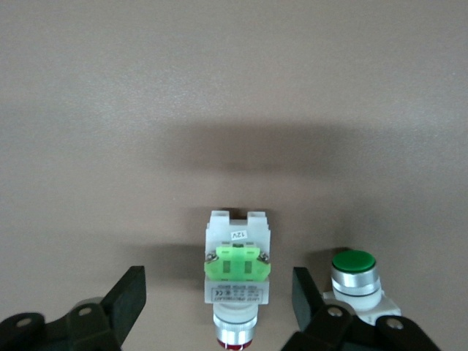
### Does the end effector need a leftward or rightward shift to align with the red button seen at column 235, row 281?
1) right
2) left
1)

